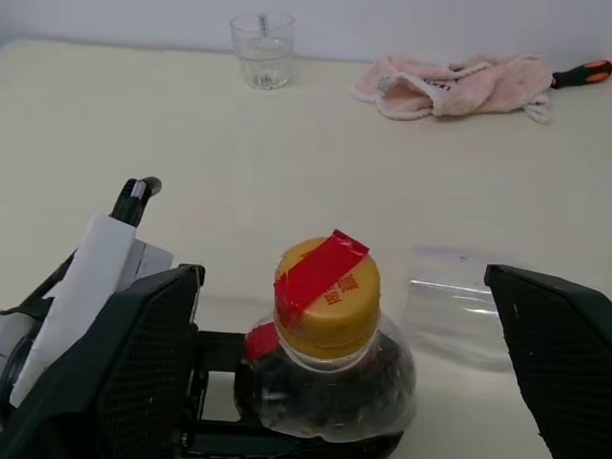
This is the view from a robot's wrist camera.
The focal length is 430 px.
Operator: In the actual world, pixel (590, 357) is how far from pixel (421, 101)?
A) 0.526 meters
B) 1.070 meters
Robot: A)
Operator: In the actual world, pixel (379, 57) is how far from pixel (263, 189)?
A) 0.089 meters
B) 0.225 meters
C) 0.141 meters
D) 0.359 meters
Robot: D)
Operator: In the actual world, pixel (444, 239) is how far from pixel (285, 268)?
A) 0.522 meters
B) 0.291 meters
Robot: B)
